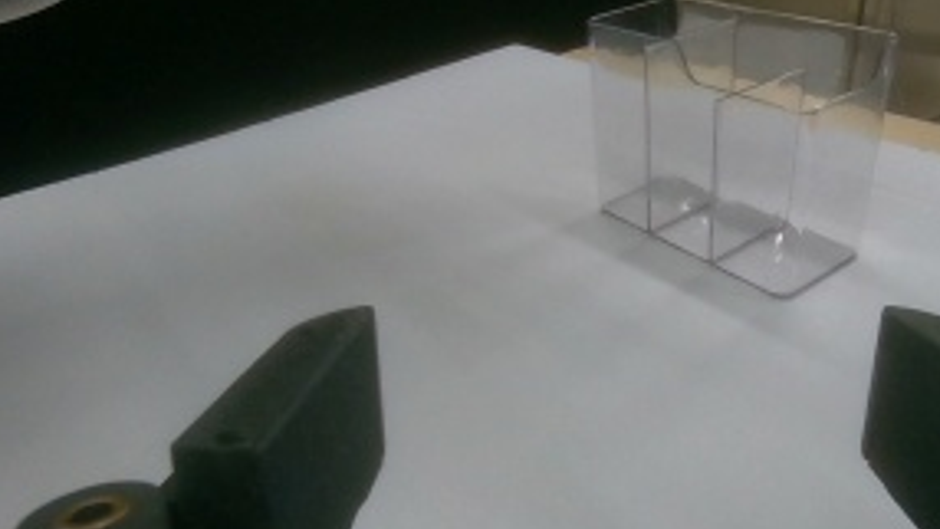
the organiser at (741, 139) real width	0.132 m
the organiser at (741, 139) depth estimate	0.291 m
